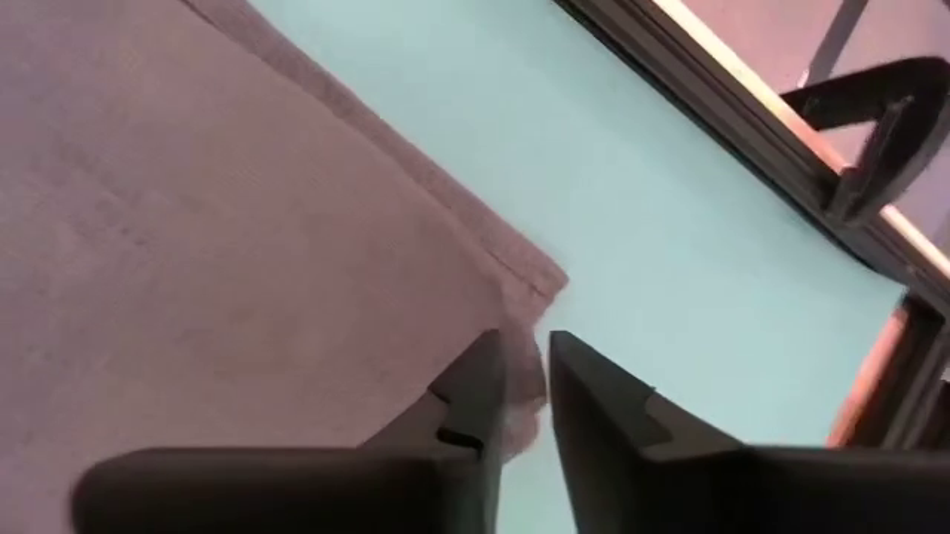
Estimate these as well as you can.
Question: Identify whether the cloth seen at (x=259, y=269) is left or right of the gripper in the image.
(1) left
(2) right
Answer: (1) left

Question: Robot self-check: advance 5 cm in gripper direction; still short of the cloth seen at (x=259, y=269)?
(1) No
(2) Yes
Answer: (2) Yes

